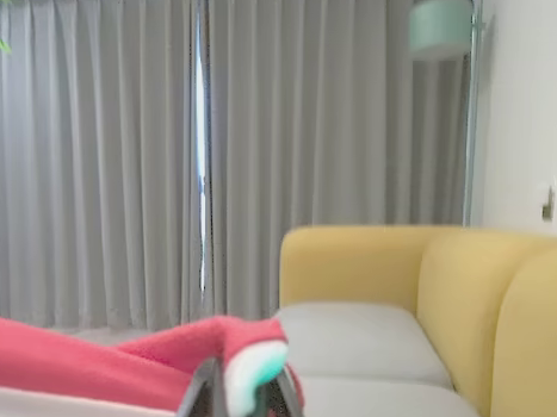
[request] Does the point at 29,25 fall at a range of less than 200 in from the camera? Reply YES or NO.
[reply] YES
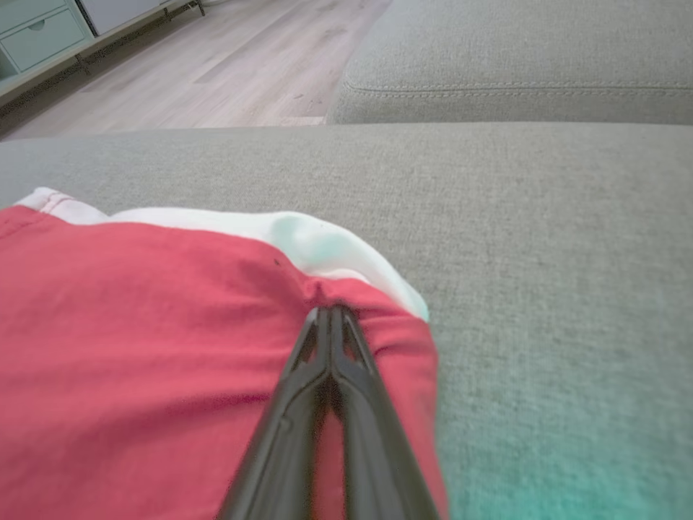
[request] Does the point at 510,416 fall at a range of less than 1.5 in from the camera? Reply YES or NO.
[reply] NO
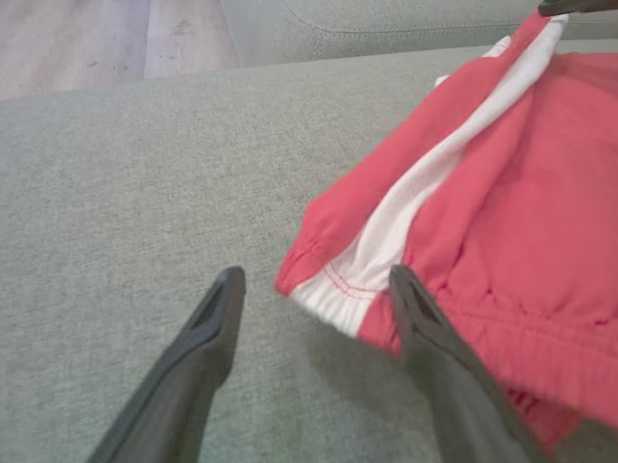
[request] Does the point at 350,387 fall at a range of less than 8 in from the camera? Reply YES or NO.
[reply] YES
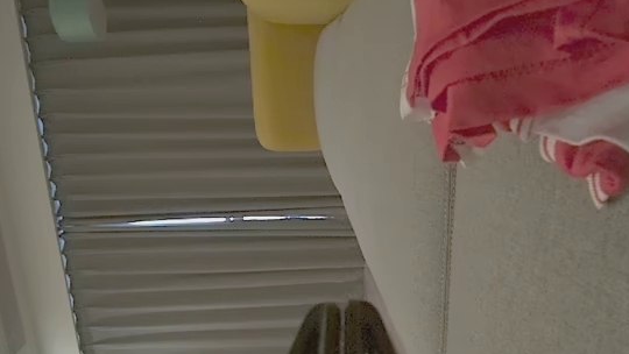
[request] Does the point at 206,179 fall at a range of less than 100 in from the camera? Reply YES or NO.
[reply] NO
